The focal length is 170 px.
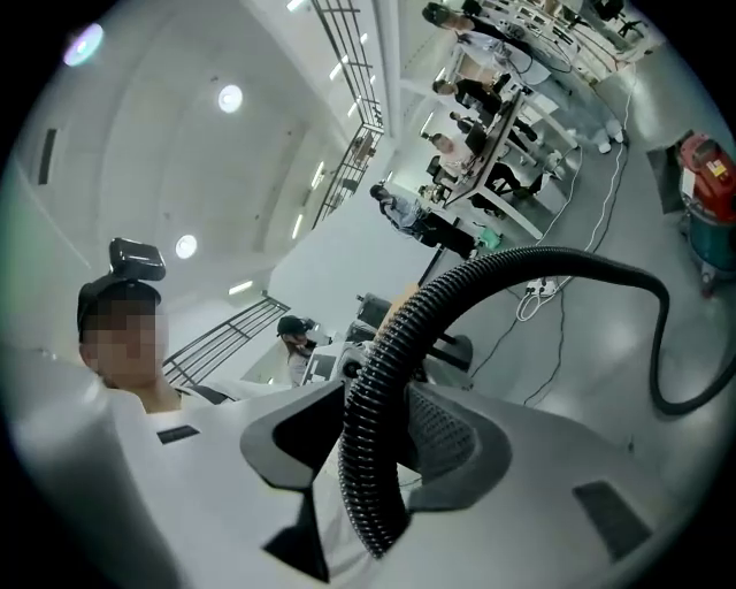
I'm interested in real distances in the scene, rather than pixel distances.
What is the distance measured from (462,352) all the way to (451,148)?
2.079m

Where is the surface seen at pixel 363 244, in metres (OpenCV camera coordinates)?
(-0.193, -1.181, 3.777)

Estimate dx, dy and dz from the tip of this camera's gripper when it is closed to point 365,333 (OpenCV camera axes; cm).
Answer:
(-15.8, 72.8, 367.2)

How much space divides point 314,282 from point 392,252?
78.59 inches

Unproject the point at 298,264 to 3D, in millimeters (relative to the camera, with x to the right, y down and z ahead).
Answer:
(-1819, -822, 4045)

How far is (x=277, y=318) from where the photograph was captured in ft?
13.658

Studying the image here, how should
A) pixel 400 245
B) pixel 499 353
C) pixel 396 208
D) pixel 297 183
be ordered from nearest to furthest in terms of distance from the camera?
pixel 499 353 → pixel 396 208 → pixel 400 245 → pixel 297 183

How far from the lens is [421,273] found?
12.769 feet

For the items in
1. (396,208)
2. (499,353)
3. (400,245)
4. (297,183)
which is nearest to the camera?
(499,353)

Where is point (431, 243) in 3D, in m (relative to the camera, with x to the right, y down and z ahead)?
(0.814, -0.747, 2.277)

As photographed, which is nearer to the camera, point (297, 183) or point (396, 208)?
point (396, 208)

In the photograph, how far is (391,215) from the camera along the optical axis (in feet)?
7.391

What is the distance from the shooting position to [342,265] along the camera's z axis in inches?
154.86

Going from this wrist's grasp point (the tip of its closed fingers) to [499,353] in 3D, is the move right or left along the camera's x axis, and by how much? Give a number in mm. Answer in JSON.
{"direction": "right", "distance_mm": 965}

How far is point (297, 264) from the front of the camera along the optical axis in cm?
404.9

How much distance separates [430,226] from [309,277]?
10.035 feet

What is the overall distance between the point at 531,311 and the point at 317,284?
4013 mm

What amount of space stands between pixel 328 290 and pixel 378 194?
259.5 centimetres

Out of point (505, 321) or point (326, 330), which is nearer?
point (505, 321)

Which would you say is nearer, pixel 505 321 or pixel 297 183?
pixel 505 321

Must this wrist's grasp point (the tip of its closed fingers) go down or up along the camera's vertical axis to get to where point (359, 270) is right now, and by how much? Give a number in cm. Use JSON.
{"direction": "up", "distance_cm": 66.0}

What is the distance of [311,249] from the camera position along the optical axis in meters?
3.911

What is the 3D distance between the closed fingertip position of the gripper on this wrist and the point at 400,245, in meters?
3.889

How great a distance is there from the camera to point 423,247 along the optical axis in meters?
3.762

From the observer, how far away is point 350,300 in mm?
4146

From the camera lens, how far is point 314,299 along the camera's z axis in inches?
167.21

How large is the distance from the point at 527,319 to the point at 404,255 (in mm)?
3051
